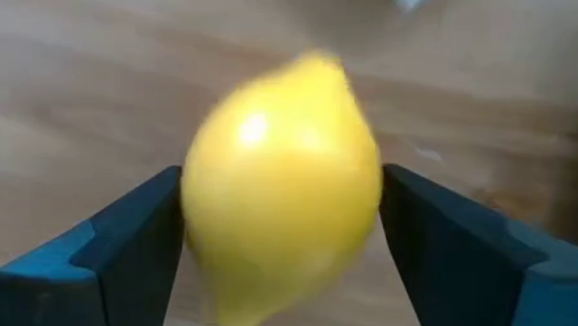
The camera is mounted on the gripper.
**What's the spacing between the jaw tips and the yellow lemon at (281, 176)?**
~3.0 cm

